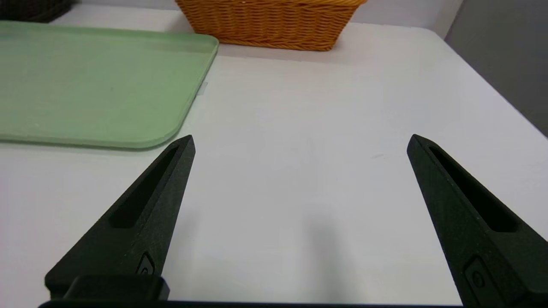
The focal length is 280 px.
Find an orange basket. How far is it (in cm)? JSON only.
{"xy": [299, 25], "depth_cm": 41.0}
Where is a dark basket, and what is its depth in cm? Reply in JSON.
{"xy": [37, 13], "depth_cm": 45.9}
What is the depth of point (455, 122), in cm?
32.6
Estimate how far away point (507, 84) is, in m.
0.634
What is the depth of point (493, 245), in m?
0.068
